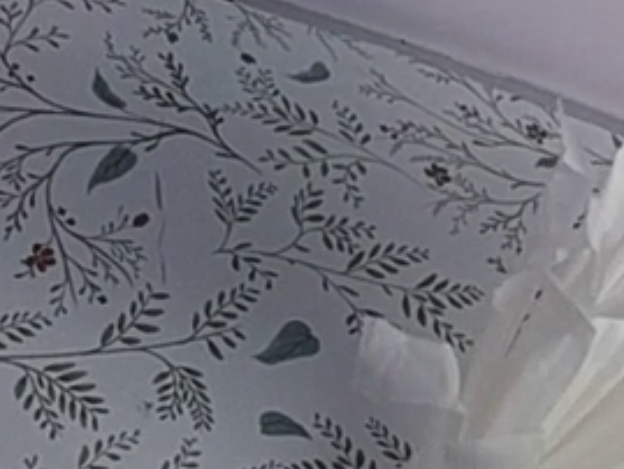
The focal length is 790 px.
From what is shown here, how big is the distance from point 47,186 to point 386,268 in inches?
6.67

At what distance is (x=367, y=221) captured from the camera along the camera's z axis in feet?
1.331

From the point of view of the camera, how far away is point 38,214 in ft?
1.124

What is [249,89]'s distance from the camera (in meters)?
0.423

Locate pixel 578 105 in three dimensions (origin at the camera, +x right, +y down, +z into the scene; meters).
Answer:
(0.185, -0.090, 0.524)

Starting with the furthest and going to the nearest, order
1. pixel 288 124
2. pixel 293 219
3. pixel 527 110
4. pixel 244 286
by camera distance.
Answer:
pixel 527 110
pixel 288 124
pixel 293 219
pixel 244 286

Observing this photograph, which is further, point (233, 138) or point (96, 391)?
point (233, 138)

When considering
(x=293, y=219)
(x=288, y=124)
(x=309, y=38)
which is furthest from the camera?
(x=309, y=38)

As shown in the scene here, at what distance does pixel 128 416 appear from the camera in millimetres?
312

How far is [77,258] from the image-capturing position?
0.339 m

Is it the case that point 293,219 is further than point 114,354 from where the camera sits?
Yes

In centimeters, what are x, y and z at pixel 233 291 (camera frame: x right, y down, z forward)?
(-3.6, 2.6, 35.9)

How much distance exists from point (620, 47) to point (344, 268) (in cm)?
25.9

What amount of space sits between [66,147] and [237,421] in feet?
0.497

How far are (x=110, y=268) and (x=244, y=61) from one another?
15.1 cm

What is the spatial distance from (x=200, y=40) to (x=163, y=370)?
19.2 cm

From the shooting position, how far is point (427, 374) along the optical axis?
5.35 inches

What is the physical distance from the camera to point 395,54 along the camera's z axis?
18.77 inches

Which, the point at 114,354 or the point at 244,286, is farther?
the point at 244,286

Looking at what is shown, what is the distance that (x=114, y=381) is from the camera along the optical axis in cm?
31.8

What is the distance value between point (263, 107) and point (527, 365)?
305 millimetres

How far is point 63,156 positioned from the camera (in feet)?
1.187

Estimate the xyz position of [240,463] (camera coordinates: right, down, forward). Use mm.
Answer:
(-31, 94, 319)
